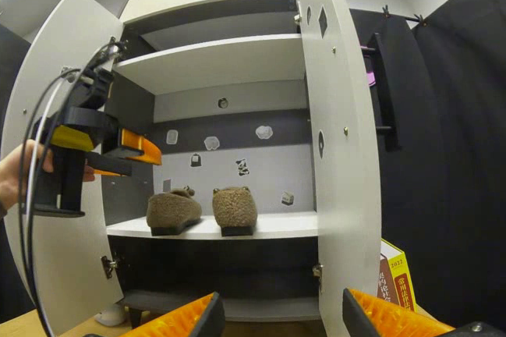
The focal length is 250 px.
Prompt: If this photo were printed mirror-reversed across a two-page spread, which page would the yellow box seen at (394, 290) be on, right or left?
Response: Left

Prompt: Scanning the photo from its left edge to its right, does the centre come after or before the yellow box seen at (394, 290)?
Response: Before

